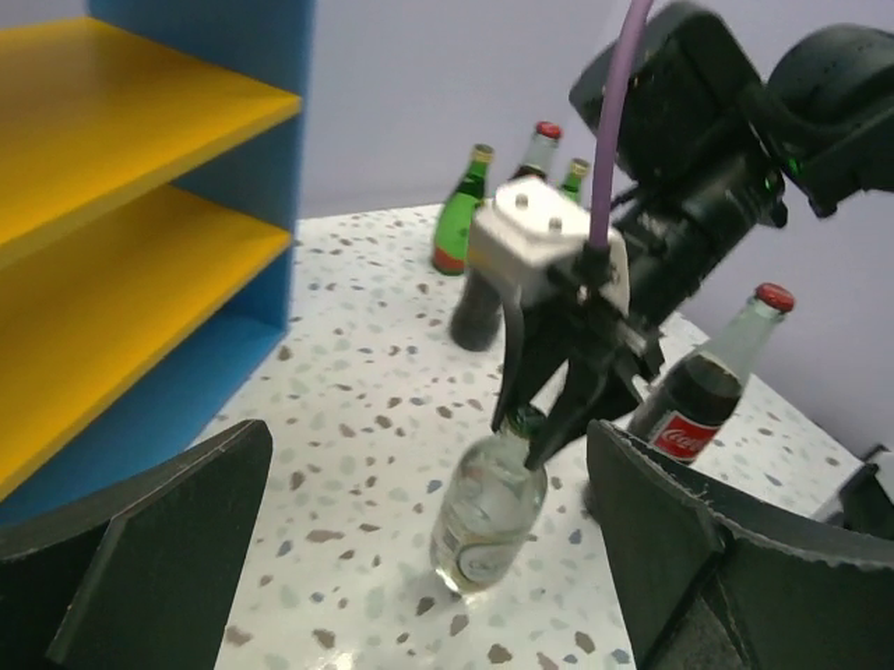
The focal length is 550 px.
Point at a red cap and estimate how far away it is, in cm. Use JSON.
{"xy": [771, 293], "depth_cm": 38.2}
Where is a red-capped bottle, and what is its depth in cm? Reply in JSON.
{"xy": [700, 391], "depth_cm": 42.7}
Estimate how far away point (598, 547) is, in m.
0.525
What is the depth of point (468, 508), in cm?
35.3
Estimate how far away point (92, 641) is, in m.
0.075
